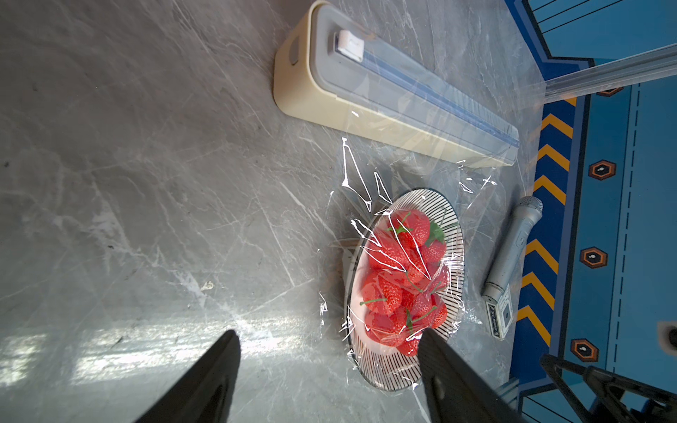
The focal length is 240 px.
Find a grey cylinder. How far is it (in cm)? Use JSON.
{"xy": [527, 213], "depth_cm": 47.1}
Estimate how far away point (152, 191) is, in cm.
14.9
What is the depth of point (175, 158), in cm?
15.5
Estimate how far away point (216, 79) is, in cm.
16.7
